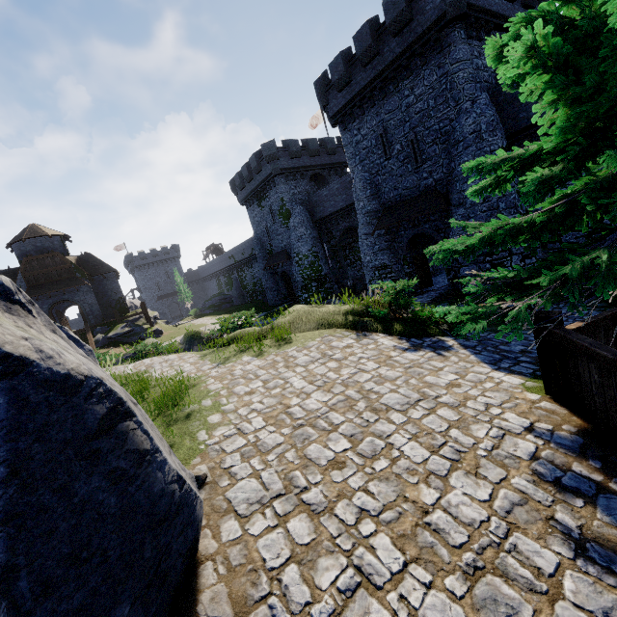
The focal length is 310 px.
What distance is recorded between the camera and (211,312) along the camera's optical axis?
194 feet

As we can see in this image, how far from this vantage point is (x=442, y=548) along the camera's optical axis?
3008 millimetres

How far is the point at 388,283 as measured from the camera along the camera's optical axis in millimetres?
9055

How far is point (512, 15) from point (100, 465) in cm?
2727

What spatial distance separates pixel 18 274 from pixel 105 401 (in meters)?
43.1

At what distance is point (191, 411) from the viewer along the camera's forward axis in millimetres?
6008

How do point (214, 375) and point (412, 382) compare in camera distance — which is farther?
point (214, 375)

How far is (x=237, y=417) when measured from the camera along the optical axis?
553cm

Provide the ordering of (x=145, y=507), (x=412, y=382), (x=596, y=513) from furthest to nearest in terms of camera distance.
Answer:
(x=412, y=382) > (x=596, y=513) > (x=145, y=507)

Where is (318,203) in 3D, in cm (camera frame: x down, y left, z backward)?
(-1117, -108, -3294)

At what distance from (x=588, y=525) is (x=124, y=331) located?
126ft

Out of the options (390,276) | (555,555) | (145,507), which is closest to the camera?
(145,507)

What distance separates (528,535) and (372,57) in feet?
78.4

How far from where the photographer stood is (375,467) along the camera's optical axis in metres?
4.02

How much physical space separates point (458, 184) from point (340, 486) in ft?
60.6

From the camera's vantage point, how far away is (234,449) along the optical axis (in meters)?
4.66

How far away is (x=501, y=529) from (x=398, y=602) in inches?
50.1

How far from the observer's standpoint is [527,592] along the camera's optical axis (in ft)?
8.51

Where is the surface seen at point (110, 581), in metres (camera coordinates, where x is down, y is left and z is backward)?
(1.66, 1.20, -1.87)

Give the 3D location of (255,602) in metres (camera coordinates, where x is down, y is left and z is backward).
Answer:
(2.60, 0.47, -2.74)

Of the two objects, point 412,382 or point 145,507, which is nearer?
point 145,507

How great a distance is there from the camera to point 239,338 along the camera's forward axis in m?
10.8
